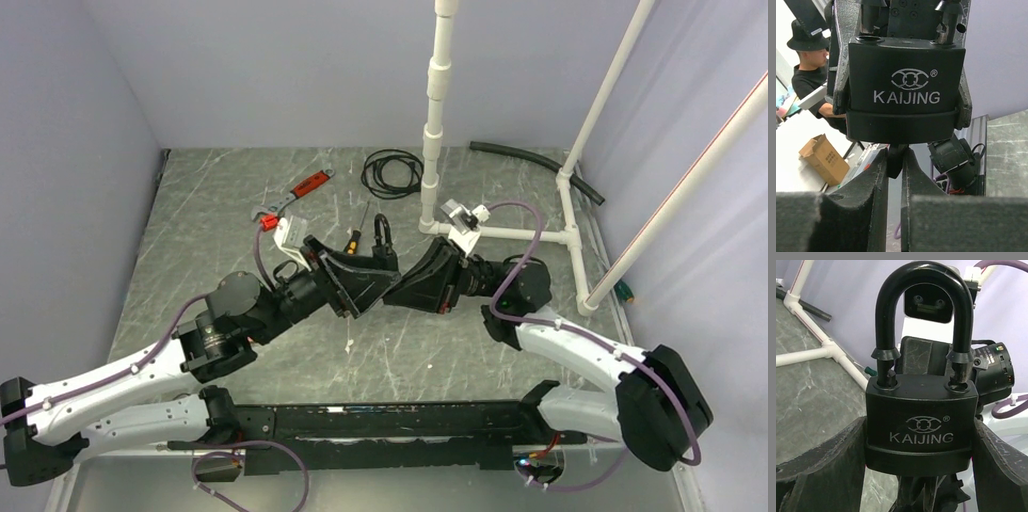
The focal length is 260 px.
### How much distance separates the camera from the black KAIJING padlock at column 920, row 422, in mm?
about 118 millimetres

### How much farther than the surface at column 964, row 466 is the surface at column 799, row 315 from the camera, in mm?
about 637 millimetres

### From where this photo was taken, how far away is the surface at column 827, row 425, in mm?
about 588 millimetres

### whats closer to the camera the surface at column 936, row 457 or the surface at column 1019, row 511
the surface at column 1019, row 511

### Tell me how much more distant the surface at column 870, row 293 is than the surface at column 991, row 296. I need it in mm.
about 141 millimetres

